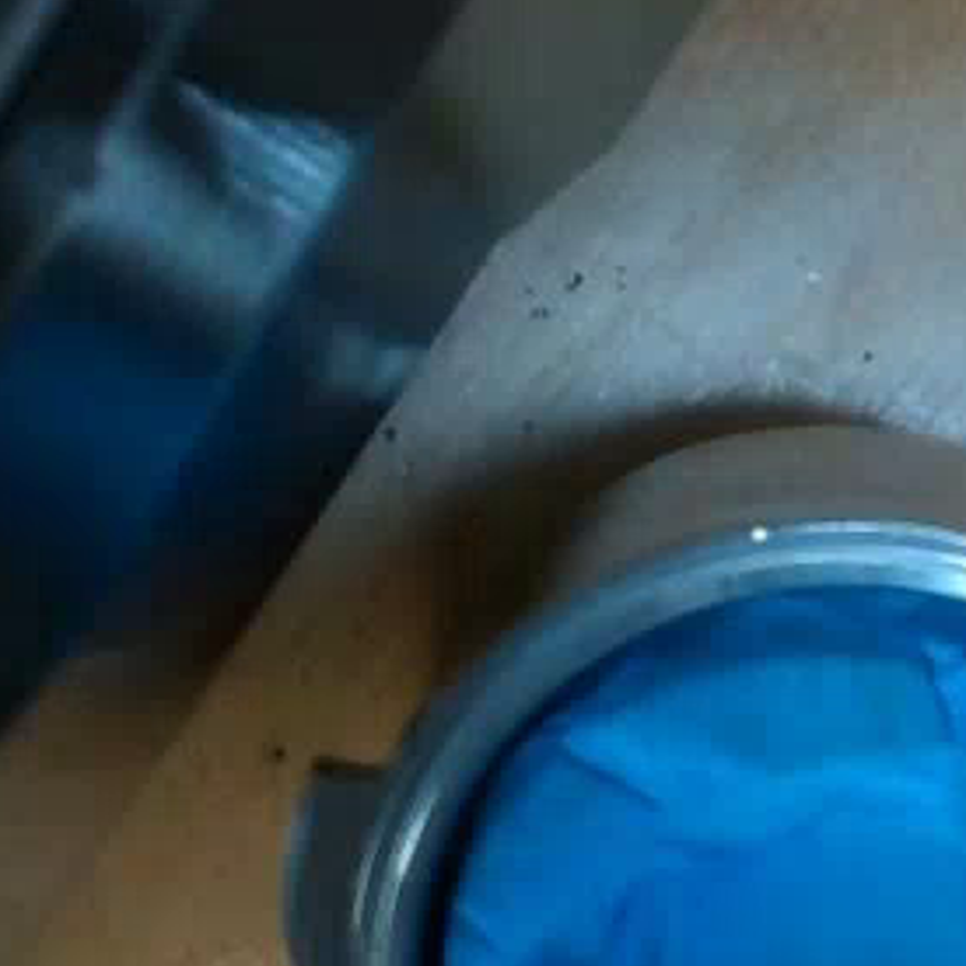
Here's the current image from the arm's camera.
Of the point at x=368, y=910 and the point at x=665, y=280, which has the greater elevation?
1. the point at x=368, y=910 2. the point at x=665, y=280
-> 1. the point at x=368, y=910
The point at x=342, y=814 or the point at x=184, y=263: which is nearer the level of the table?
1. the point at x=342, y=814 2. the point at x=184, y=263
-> 1. the point at x=342, y=814
